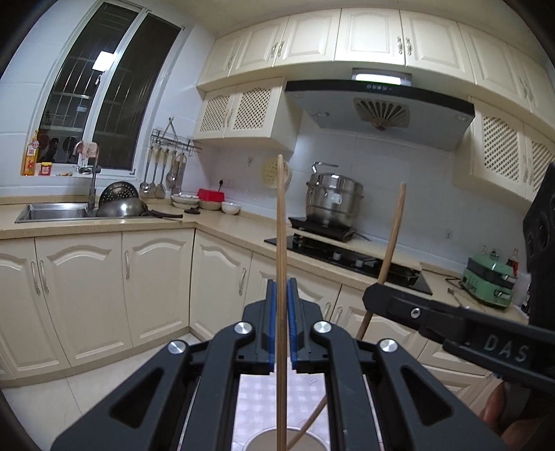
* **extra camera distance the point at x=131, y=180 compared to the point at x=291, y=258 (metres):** 0.385
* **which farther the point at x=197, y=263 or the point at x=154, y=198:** point at x=154, y=198
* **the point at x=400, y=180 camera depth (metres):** 1.098
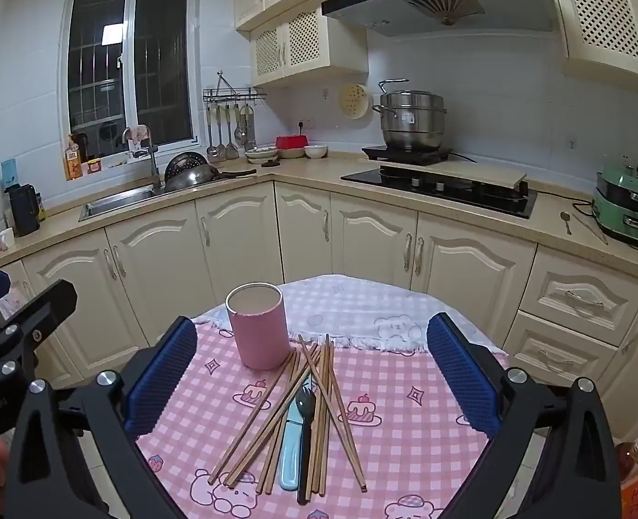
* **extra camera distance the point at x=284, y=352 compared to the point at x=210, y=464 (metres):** 0.158
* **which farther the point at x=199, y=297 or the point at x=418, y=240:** point at x=199, y=297
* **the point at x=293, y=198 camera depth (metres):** 1.350
